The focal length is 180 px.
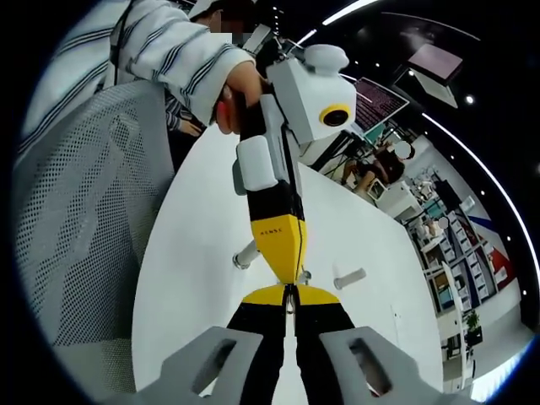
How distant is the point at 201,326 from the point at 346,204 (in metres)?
0.531

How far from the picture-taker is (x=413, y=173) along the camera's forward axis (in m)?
4.527

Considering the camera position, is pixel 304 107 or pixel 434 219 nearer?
pixel 304 107

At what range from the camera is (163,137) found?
20.8cm

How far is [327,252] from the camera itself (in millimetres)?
364

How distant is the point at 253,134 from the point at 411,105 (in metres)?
1.949

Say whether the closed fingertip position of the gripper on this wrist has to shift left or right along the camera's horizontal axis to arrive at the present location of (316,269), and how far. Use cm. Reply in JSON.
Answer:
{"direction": "right", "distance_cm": 6.1}

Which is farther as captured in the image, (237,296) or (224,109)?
(237,296)

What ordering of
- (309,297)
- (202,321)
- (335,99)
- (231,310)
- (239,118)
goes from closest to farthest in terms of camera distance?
(309,297) < (335,99) < (239,118) < (202,321) < (231,310)

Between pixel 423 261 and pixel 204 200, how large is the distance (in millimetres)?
5152

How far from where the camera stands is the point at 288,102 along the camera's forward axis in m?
0.114

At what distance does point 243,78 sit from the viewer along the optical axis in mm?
119

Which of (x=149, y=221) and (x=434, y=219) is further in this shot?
(x=434, y=219)

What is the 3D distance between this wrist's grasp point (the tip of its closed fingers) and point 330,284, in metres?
0.224

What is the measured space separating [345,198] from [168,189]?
52.9cm

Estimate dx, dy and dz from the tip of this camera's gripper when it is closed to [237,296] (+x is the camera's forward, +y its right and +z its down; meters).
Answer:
(0.082, -0.062, 0.056)

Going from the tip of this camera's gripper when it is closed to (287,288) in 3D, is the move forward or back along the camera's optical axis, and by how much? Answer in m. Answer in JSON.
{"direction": "back", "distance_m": 0.018}

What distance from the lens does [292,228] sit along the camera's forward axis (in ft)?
0.336

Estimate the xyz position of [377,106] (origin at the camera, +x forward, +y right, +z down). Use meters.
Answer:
(0.526, 0.358, -0.373)

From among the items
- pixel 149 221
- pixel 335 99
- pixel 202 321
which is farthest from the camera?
pixel 149 221

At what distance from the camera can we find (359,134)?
55.3cm

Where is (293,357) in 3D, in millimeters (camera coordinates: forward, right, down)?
(184, 16, 211)

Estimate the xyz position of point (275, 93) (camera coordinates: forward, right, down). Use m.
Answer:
(0.112, -0.005, -0.083)

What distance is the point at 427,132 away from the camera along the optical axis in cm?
403.8

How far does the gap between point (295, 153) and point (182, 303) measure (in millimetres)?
206

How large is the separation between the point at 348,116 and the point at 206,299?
9.68 inches

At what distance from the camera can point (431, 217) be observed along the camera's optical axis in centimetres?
285.6
